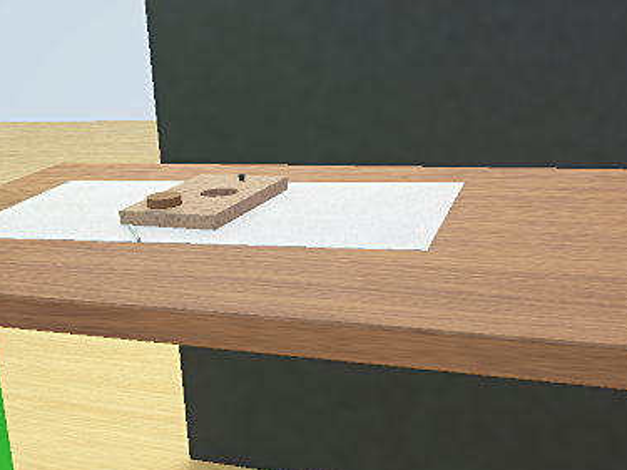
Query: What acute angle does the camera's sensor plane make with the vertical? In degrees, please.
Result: 16°
